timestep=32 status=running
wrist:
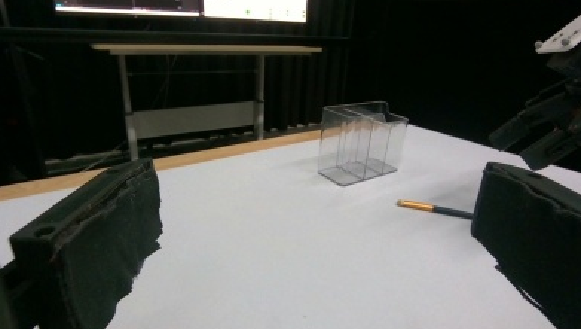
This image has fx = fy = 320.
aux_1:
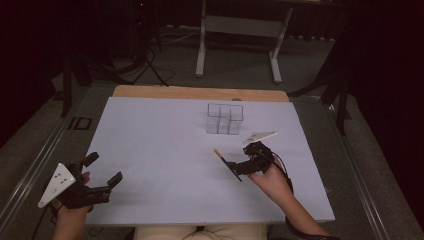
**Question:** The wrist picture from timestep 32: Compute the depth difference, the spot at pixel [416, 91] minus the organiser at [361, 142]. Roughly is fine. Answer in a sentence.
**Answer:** The range offset of the spot at pixel [416, 91] beyond the organiser at [361, 142] is 82 centimeters.

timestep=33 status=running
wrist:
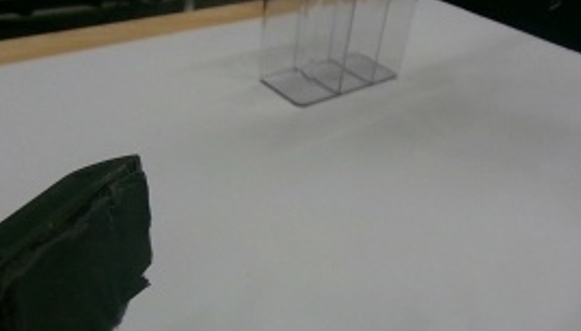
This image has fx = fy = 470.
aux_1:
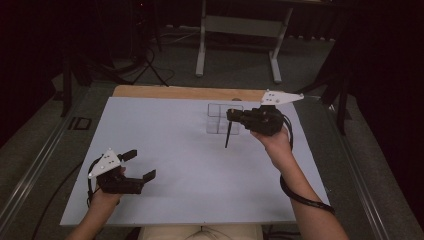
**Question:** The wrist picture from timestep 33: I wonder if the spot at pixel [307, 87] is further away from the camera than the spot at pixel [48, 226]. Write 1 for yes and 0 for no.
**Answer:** 1

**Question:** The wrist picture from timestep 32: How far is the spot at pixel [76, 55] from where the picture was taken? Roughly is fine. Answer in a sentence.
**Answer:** Measured from the camera, the spot at pixel [76, 55] is 177 centimeters away.

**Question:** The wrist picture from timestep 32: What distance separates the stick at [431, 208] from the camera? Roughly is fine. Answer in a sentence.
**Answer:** The z-distance from the camera to the stick at [431, 208] is 41 centimeters.

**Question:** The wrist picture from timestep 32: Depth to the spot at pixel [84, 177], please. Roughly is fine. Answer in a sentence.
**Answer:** Looking through the camera, the spot at pixel [84, 177] is about 47 centimeters away.

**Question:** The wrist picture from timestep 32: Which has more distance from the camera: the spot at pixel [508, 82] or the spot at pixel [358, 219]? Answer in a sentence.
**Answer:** Of the two, the spot at pixel [358, 219] and the spot at pixel [508, 82], the farther is the spot at pixel [508, 82].

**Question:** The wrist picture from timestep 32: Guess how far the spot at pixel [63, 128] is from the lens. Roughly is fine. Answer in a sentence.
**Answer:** The spot at pixel [63, 128] sits 186 centimeters from the camera.

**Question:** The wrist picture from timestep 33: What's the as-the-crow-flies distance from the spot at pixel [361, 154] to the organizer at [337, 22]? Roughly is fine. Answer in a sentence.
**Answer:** A string stretched from the spot at pixel [361, 154] to the organizer at [337, 22] would measure 10 centimeters.

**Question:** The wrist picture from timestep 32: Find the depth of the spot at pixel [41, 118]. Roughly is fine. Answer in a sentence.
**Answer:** The spot at pixel [41, 118] appears at a camera distance of 178 centimeters.

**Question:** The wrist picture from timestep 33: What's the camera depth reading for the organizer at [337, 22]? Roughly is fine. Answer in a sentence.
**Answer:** The depth of the organizer at [337, 22] is 35 centimeters.

